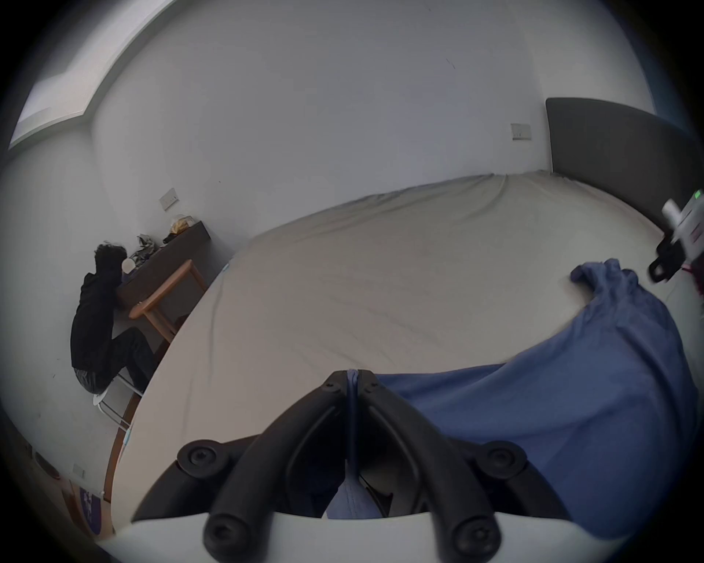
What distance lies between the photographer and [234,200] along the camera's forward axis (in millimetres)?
1005

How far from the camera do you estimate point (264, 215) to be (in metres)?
1.072

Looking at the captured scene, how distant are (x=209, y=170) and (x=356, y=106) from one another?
0.854 m

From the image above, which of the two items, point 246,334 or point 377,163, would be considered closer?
point 246,334

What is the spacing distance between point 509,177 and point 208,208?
5.686 ft

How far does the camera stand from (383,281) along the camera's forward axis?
45.0 cm

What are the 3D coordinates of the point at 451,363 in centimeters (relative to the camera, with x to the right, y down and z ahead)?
(14.0, 11.5, 26.0)

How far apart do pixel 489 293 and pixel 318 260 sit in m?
0.469

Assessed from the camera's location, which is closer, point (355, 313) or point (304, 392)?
point (304, 392)

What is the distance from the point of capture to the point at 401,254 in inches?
20.19

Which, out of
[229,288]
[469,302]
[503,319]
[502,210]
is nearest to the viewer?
[503,319]

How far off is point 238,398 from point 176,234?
1.185 metres

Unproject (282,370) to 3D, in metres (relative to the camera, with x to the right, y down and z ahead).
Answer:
(-0.123, 0.156, 0.333)

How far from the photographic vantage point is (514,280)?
12.99 inches

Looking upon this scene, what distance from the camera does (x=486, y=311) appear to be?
0.305m

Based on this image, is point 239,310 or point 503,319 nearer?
point 503,319

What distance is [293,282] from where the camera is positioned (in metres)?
0.560

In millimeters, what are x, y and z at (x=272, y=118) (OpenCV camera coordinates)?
(-389, -802, 761)

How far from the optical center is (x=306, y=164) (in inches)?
36.14

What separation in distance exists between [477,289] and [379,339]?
208 mm

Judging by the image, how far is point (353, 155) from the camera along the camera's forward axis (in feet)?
2.959

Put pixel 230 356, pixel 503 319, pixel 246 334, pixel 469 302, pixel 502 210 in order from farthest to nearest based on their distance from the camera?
pixel 502 210, pixel 246 334, pixel 230 356, pixel 469 302, pixel 503 319

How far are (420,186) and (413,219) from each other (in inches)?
17.42
